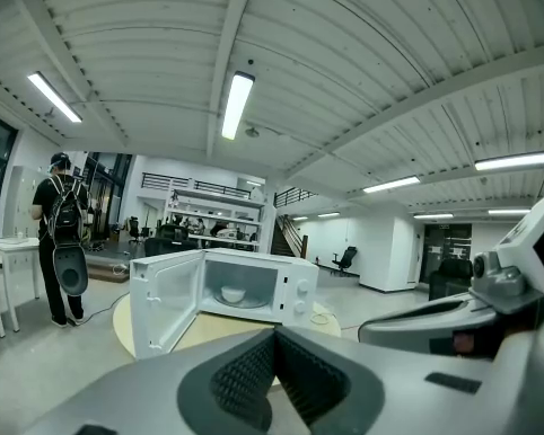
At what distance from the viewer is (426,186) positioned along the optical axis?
10.866 feet

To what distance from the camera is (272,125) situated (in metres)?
2.684

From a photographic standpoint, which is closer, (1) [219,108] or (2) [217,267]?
(2) [217,267]

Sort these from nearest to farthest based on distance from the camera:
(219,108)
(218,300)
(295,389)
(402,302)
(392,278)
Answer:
(295,389), (218,300), (219,108), (402,302), (392,278)

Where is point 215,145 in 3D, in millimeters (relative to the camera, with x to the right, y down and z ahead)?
(-1186, -1534, 3451)

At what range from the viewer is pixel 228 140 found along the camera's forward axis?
3.209 metres

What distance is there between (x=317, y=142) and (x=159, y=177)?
4.824 m

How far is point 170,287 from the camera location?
14.44 inches

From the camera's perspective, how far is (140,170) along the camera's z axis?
4756 mm

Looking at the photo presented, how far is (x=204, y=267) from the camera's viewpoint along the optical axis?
2.009 ft

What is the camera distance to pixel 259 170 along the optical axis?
413.7cm

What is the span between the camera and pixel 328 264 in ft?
17.820

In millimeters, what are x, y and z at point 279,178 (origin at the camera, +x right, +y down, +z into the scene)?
(183, -987, 4305)

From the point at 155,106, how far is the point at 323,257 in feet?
19.269

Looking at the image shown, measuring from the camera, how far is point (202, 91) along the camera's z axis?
1.992 meters

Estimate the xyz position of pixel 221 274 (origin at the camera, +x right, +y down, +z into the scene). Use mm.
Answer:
(-221, 245, 697)

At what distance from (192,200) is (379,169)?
4.053 meters

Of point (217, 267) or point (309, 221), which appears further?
point (309, 221)

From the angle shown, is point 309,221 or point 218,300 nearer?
point 218,300

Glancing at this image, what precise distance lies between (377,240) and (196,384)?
5.638 m

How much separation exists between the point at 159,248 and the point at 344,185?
4.507 m

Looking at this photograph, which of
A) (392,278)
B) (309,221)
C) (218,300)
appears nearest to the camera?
(218,300)

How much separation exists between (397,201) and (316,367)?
5897 millimetres
